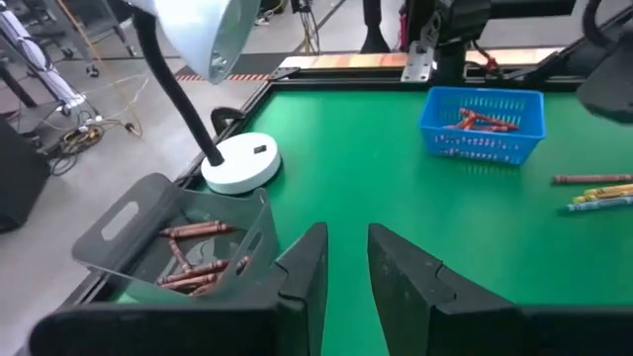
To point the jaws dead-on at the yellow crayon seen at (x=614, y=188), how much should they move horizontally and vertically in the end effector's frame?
right by 0.331 m and down by 0.078 m
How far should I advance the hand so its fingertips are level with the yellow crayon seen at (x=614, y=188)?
0.247 m
